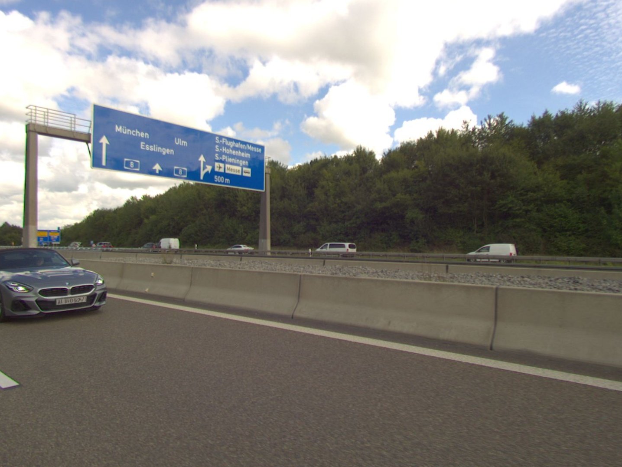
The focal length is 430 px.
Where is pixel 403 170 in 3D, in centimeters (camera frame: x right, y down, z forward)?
(1330, -883, 6298)

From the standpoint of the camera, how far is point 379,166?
6891 centimetres

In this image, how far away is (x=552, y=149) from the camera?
167 feet

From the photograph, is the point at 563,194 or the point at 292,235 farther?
the point at 292,235

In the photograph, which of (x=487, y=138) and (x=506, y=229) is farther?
(x=487, y=138)

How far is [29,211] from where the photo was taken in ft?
79.0

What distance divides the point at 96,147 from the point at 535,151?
49.8m

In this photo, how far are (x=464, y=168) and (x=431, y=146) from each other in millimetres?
15432

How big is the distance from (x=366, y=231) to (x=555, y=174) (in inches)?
895

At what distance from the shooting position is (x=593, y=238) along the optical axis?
42.3 m

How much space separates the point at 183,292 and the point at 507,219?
49438 mm

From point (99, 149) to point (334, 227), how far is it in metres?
38.8

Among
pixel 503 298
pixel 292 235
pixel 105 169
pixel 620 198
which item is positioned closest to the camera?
pixel 503 298

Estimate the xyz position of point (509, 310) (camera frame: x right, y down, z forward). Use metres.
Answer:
(2.56, 0.96, 5.68)

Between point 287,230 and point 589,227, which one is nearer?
point 589,227

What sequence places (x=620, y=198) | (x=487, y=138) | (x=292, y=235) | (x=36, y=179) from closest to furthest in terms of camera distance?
(x=36, y=179) < (x=620, y=198) < (x=487, y=138) < (x=292, y=235)

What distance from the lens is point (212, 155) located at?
33709 mm

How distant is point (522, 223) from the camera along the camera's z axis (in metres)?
46.7

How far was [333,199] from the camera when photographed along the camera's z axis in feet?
212

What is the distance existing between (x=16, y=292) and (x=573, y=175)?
5286cm

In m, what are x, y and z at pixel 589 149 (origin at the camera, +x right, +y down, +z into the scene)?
(30.50, -8.93, 48.30)

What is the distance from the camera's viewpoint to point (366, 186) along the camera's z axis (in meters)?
67.9

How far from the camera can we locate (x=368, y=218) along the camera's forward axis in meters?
58.0
